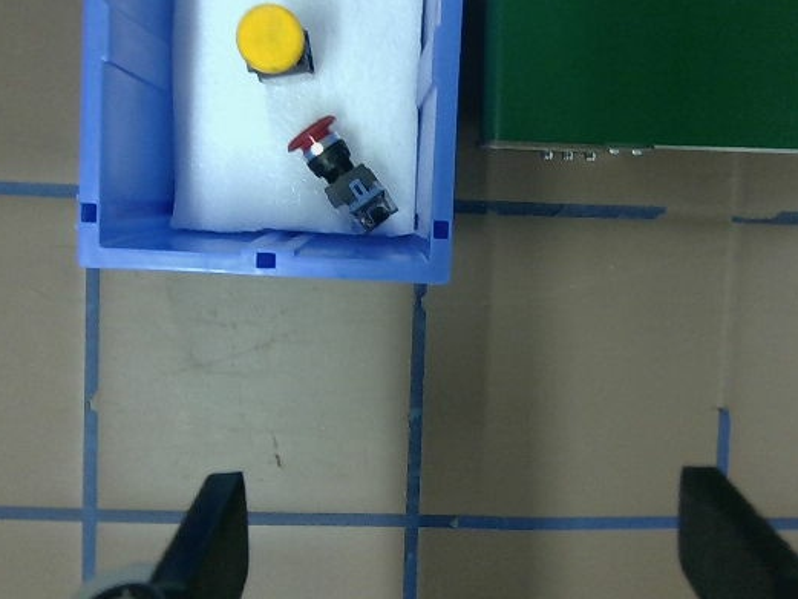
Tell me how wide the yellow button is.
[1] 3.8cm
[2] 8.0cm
[1] 3.8cm
